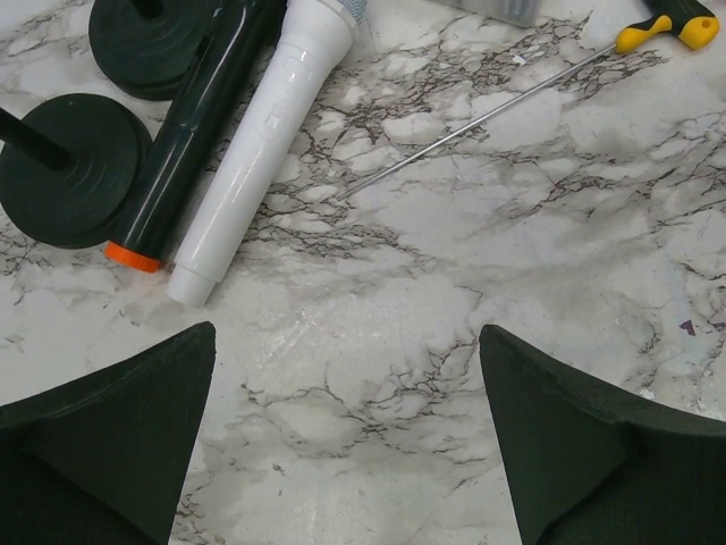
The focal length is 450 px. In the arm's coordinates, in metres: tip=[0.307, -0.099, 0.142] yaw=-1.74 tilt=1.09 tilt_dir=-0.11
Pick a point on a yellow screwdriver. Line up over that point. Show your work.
Yellow screwdriver: pixel (686, 19)
Where the gripper would land: (379, 351)
Offset right in the image ≈ 0.192 m
Offset up in the image ≈ 0.198 m
Image right, in the arm's axes = (cos(yaw), sin(yaw)) = (cos(-1.74), sin(-1.74)) = (-0.168, -0.986)
Image up, in the arm's axes = (-sin(yaw), cos(yaw)) = (0.986, -0.168)
Move = offset right × image right + offset up × image up = 0.192 × (-0.168, -0.986) + 0.198 × (0.986, -0.168) = (0.163, -0.223) m
Goal = tip + move = (0.307, -0.099) + (0.163, -0.223) = (0.470, -0.322) m
Length of the move = √(0.163² + (-0.223)²) = 0.276 m
Lined up already (within 0.02 m)? 0.276 ≥ 0.02, so no
